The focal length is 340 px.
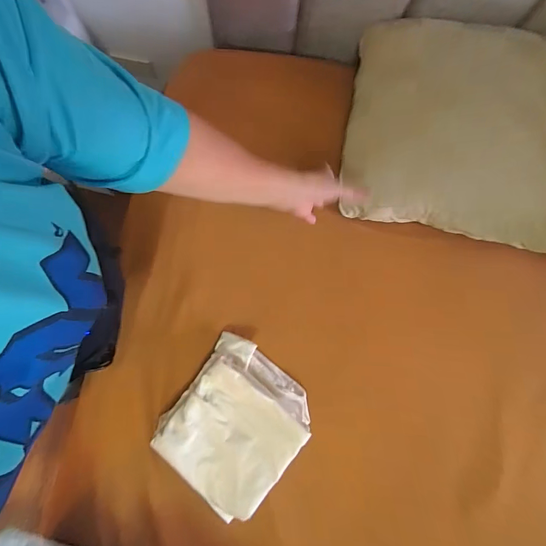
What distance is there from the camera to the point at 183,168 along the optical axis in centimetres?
34.0

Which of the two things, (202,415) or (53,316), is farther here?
(202,415)

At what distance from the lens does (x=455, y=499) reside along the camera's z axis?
2.055ft

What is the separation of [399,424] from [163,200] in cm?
61.3

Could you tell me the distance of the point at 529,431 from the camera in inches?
26.05

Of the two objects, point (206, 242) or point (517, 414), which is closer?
point (206, 242)

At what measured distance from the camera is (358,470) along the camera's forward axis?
2.165 feet

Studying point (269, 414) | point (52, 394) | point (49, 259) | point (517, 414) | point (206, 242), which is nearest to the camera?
point (49, 259)

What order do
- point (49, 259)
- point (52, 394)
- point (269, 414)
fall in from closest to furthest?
1. point (49, 259)
2. point (52, 394)
3. point (269, 414)

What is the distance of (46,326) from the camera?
208mm

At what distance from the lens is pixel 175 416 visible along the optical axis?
0.544 m

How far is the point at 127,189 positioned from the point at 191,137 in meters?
0.080

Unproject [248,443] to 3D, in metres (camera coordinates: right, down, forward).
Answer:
(-0.041, 0.250, 0.548)

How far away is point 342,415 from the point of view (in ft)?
2.356

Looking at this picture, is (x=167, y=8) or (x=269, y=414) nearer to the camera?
(x=269, y=414)

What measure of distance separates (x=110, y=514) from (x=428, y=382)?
2.022 feet

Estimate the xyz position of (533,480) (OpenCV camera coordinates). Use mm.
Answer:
(409, 322, 620)

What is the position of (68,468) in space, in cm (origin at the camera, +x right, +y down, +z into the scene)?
(-34.3, 31.9, 58.6)

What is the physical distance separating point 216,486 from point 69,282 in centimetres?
45.1

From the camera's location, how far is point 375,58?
603mm

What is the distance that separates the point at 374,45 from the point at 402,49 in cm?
5.7

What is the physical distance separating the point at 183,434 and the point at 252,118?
23.29 inches

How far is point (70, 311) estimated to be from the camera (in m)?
0.219
